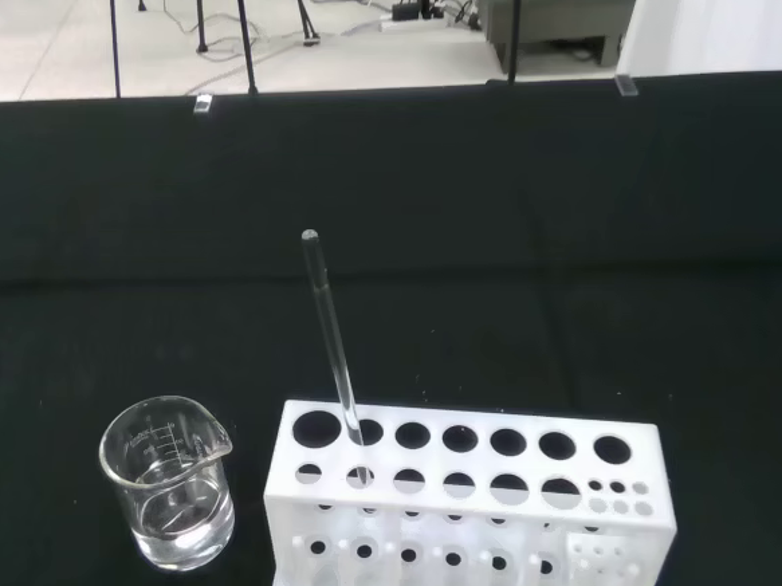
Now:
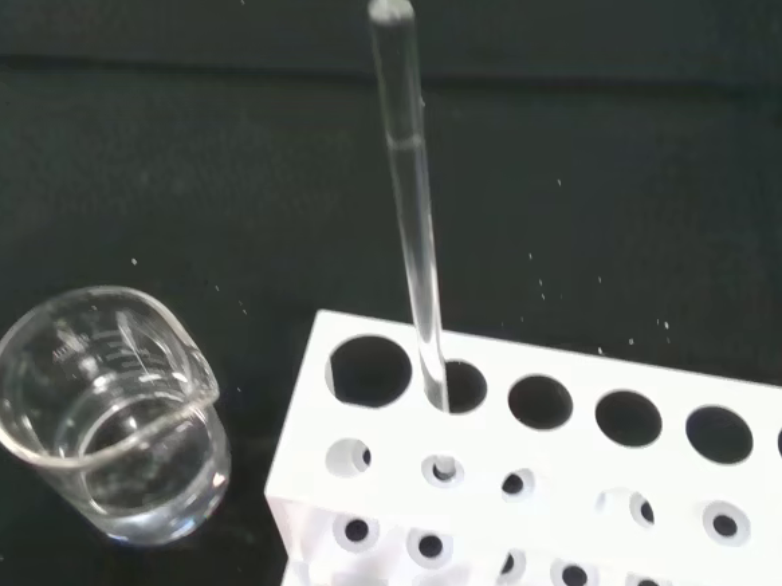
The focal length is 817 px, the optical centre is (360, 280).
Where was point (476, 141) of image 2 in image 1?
[378, 310]
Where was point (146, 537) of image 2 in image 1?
[184, 560]
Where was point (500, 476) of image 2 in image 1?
[393, 474]
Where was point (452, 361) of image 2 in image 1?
[363, 419]
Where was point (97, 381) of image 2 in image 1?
[153, 464]
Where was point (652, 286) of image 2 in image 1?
[493, 388]
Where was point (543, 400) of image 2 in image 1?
[414, 434]
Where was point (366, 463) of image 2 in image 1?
[319, 476]
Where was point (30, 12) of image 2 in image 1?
[71, 252]
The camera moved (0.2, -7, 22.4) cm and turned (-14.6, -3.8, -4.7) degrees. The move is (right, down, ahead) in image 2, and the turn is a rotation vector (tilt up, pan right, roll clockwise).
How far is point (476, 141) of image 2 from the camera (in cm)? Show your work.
Match in image 1: (378, 310)
Lens distortion: small
With the camera's turn undone = (378, 310) rotated by (14.6, 3.8, 4.7) degrees = (440, 103)
Shift in y = 103 - 141 = -38 px
Pixels from centre = 103 - 280 = -177 px
Depth = (focal length * move down - pixels from centre * move ahead) / shift = (817 * (-7) - (-177) * 22.4) / (-38) = (-5719 - (-3964.8)) / (-38) = -1754.2 / (-38) = 46.2 cm
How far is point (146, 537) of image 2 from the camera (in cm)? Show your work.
Match in image 1: (184, 560)
Lens distortion: small
With the camera's turn undone = (184, 560) rotated by (14.6, 3.8, 4.7) degrees = (235, 328)
Shift in y = 328 - 537 = -209 px
Pixels from centre = 328 - 280 = 48 px
Depth = (focal length * move down - pixels from centre * move ahead) / shift = (817 * (-7) - 48 * 22.4) / (-209) = (-5719 - 1075.2) / (-209) = -6794.2 / (-209) = 32.5 cm
